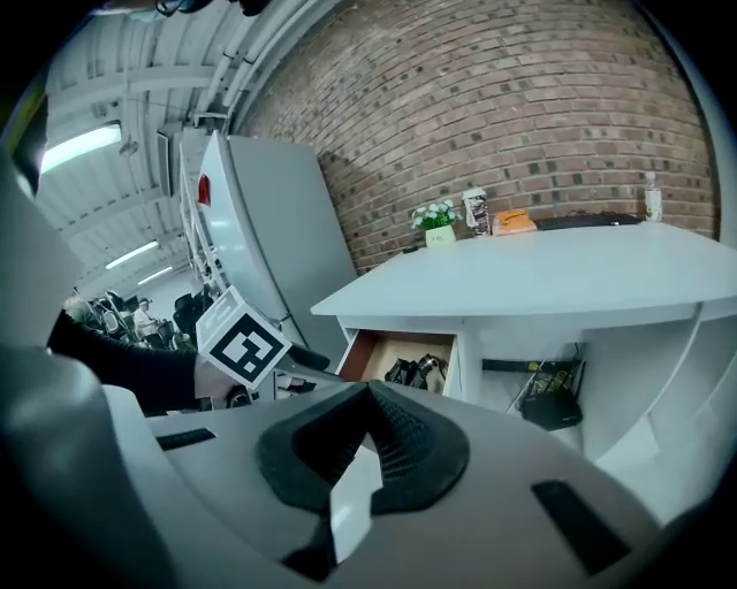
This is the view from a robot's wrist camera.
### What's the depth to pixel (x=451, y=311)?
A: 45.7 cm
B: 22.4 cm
B

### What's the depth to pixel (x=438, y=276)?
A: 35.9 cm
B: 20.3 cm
A

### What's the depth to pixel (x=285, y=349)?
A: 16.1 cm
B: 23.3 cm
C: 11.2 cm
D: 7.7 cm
A

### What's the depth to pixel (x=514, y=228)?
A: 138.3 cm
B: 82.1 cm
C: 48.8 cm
C

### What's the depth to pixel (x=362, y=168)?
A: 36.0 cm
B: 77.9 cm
B

